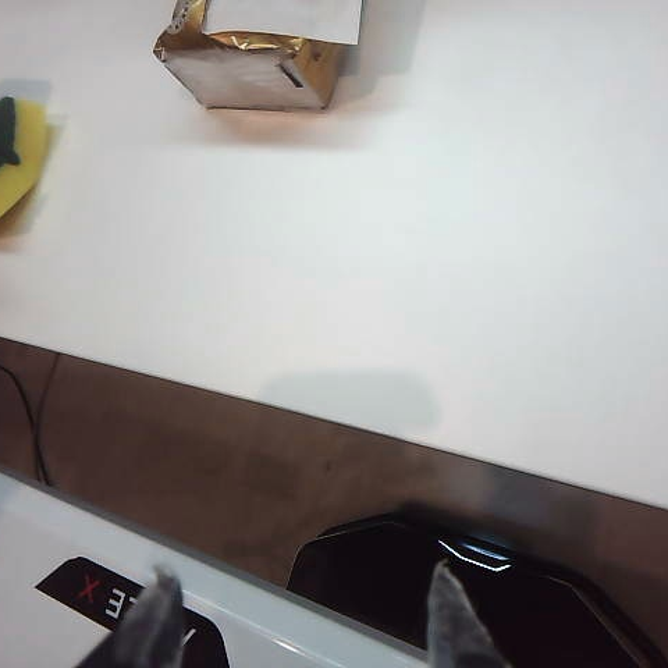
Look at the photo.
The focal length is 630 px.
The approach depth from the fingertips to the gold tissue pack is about 324 mm.
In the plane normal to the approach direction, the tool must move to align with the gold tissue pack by 76 mm to the left and 19 mm up.
